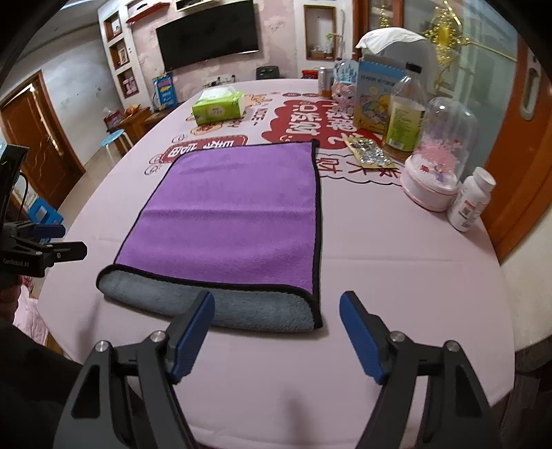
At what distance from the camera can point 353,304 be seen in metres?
0.10

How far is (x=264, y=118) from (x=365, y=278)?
0.47 meters

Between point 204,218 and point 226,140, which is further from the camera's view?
point 226,140

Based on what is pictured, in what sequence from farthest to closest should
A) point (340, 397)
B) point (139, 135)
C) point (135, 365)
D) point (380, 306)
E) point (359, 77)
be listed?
point (139, 135) > point (359, 77) > point (380, 306) > point (340, 397) > point (135, 365)

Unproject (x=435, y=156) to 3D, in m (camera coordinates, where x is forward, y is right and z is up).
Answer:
(0.242, 0.246, 0.126)

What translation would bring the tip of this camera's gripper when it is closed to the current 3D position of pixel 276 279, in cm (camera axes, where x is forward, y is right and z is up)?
(9.6, -0.2, -0.9)

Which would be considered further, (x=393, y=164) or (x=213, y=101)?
(x=213, y=101)

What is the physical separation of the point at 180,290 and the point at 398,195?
1.129ft

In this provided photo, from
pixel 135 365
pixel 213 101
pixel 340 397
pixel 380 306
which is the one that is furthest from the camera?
pixel 213 101

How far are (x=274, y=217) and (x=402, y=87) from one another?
13.14 inches

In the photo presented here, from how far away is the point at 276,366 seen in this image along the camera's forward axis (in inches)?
6.94

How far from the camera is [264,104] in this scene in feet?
1.85

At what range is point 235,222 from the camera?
0.913 feet

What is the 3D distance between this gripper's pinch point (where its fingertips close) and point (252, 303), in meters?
0.08

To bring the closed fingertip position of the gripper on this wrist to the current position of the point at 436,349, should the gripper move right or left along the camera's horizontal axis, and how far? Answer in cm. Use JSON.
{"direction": "right", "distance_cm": 6.6}

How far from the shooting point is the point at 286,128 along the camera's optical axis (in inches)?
17.57

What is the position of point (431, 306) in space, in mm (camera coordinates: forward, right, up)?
(191, 184, -82)

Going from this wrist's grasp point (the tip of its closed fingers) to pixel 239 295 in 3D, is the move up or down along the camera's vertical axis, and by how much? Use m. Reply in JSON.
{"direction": "down", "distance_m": 0.024}

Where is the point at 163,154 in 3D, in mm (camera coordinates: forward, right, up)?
(434, -277, 201)

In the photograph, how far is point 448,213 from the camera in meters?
0.26

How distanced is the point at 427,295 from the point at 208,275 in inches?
10.36

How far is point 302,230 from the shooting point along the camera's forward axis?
0.864 feet

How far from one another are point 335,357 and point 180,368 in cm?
16.3

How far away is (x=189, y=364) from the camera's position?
69 millimetres

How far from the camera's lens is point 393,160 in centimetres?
35.3

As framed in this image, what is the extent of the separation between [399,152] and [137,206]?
1.688ft

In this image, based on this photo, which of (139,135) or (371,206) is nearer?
(371,206)
